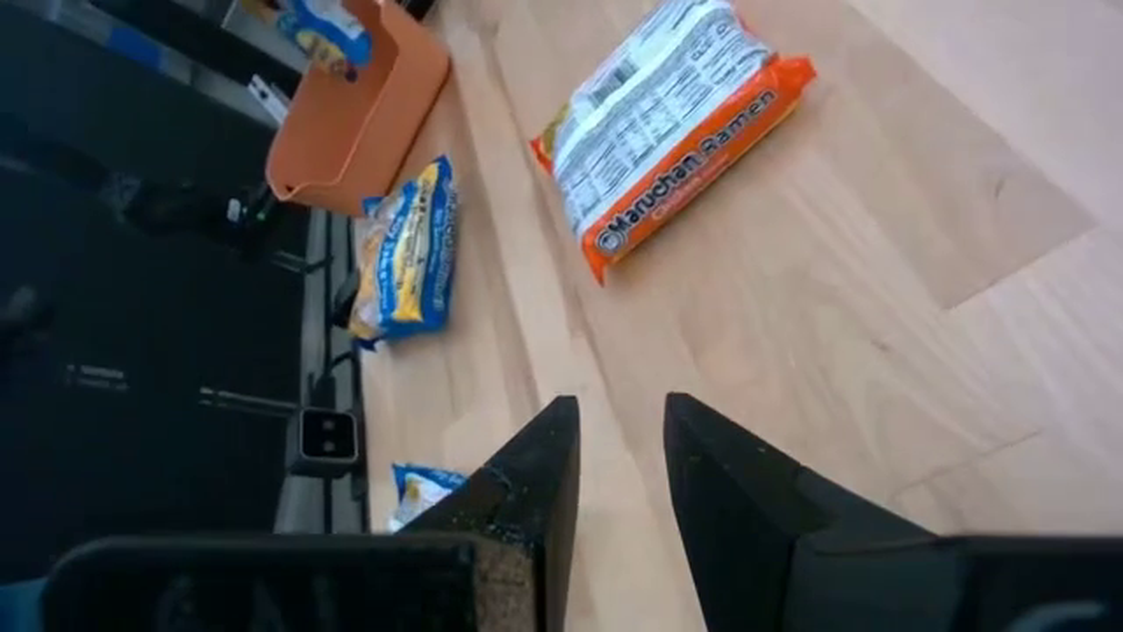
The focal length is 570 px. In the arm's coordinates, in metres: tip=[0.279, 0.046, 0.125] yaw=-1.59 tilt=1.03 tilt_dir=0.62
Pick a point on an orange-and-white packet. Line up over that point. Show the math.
Orange-and-white packet: at (692, 90)
Where the gripper would land: (867, 480)
Gap right in the image ≈ -0.032 m
Gap up in the image ≈ 0.177 m
Image right, in the arm's axes = (cos(yaw), sin(yaw)) = (cos(-1.59), sin(-1.59)) = (-0.019, -1.000)
Image up, in the arm's axes = (-sin(yaw), cos(yaw)) = (1.000, -0.019)
Move = gap right × image right + gap up × image up = -0.032 × (-0.019, -1.000) + 0.177 × (1.000, -0.019) = (0.178, 0.029) m
New position = tip + move = (0.279, 0.046) + (0.178, 0.029) = (0.457, 0.075) m
Length of the move = √(0.178² + 0.029²) = 0.180 m
Lined up before moving (within 0.02 m)? 0.180 ≥ 0.02, so no
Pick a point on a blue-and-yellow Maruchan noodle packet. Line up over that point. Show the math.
Blue-and-yellow Maruchan noodle packet: at (407, 255)
Where the gripper would land: (867, 480)
Gap right in the image ≈ -0.276 m
Gap up in the image ≈ 0.183 m
Image right, in the arm's axes = (cos(yaw), sin(yaw)) = (cos(-1.59), sin(-1.59)) = (-0.019, -1.000)
Image up, in the arm's axes = (-sin(yaw), cos(yaw)) = (1.000, -0.019)
Move = gap right × image right + gap up × image up = -0.276 × (-0.019, -1.000) + 0.183 × (1.000, -0.019) = (0.188, 0.273) m
New position = tip + move = (0.279, 0.046) + (0.188, 0.273) = (0.467, 0.319) m
Length of the move = √(0.188² + 0.273²) = 0.331 m
Lined up before moving (within 0.02 m)? 0.331 ≥ 0.02, so no
